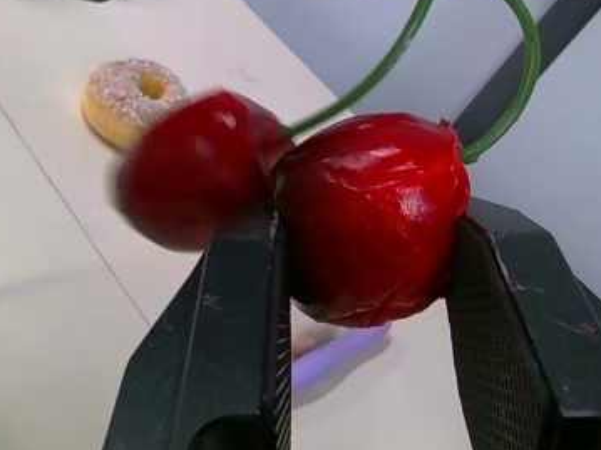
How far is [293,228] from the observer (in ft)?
0.289

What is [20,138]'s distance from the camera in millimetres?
407

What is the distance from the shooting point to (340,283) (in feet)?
0.282

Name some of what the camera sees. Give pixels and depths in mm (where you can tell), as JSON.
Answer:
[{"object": "green stem", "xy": [533, 51]}, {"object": "donut", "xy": [138, 94], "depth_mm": 451}]

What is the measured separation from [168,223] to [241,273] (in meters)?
0.028

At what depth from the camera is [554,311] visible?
0.067 metres

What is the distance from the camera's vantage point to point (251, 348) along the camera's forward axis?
6.5 centimetres

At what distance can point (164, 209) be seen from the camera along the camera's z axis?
96mm

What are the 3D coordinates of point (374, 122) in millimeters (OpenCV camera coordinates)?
(10, -14, 91)

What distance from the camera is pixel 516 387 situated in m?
0.066

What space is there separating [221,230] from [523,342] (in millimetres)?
39

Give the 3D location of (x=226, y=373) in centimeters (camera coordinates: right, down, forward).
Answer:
(-0.7, 1.4, 6.3)

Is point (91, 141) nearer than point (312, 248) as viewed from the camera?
No

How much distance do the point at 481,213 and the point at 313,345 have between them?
0.318 metres

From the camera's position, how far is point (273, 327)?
0.220 ft

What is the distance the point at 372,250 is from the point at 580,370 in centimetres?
2.9

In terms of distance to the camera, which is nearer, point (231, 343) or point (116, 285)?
point (231, 343)

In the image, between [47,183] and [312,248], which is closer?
[312,248]
